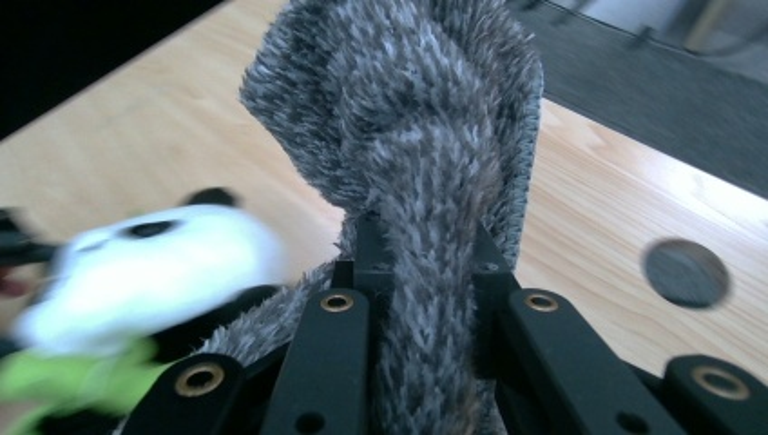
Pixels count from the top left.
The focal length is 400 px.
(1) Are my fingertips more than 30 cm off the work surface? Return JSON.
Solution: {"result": false}
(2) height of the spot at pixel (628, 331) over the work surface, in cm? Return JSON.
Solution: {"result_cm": 0.0}
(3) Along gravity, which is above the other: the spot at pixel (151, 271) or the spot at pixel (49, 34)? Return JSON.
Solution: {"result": "spot at pixel (151, 271)"}
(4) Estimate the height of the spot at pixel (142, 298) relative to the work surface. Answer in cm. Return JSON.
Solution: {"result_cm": 10.4}
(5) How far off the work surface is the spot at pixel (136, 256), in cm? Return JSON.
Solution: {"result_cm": 10.4}
